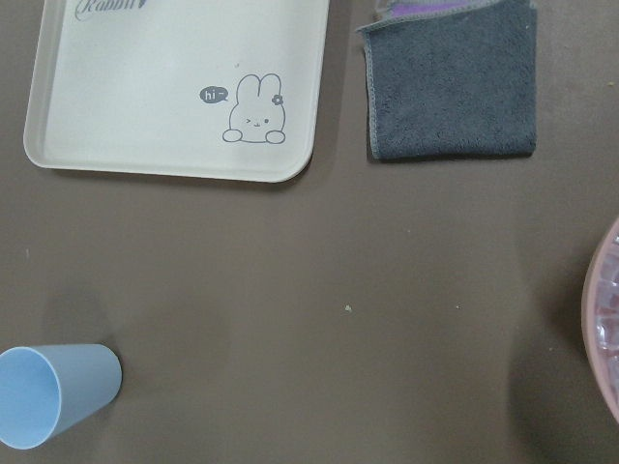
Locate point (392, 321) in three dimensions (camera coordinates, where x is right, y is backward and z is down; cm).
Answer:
(6.4, -35.2, 7.2)

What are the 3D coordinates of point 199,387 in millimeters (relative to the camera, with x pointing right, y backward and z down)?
(-97, -390, 137)

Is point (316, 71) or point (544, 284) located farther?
point (316, 71)

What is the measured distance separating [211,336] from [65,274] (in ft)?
0.556

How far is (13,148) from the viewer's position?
0.473m

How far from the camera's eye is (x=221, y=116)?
1.335 feet

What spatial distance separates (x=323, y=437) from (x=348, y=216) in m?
0.179

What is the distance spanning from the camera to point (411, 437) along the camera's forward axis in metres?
0.340

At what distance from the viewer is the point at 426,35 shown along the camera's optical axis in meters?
0.355

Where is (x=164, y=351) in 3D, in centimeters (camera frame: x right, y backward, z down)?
(-13.1, -40.3, 10.9)

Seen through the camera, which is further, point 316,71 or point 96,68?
point 96,68

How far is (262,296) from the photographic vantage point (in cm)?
38.3

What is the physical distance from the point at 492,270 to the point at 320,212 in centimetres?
14.2

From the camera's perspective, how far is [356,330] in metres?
0.359

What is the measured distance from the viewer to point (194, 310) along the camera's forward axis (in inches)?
15.68

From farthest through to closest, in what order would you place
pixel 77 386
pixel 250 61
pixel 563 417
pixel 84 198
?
pixel 84 198
pixel 250 61
pixel 77 386
pixel 563 417

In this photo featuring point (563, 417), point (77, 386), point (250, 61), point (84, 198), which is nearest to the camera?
point (563, 417)

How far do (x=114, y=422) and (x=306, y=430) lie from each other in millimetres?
183

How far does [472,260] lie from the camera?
340 mm

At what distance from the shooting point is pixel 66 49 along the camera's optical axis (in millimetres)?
464

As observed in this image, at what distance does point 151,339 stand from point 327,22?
1.061ft

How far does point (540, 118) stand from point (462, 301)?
0.491 ft

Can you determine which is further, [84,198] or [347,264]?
[84,198]
